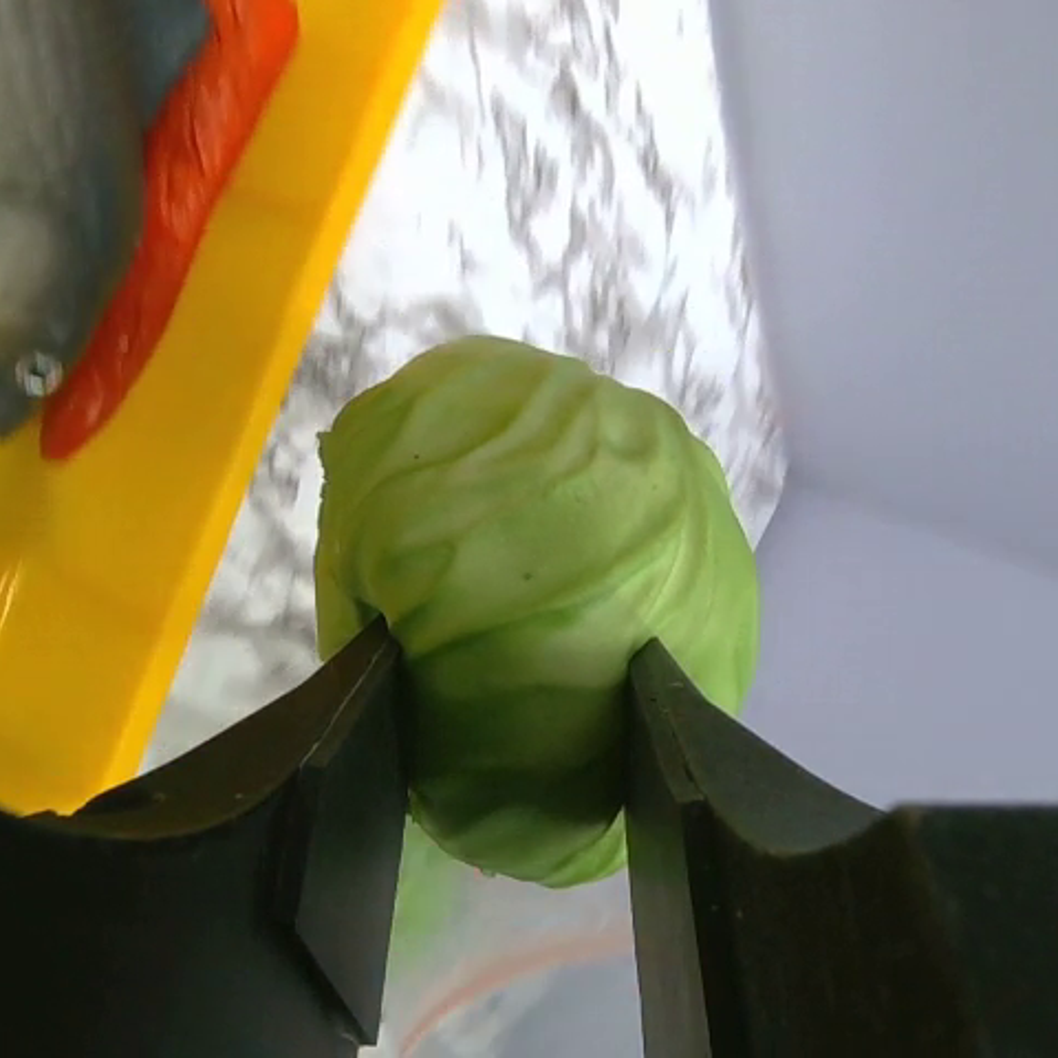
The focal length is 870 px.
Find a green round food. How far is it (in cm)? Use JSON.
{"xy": [534, 596], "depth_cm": 12.0}
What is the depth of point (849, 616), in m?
0.961
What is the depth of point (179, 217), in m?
0.229
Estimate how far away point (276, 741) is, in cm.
9.1
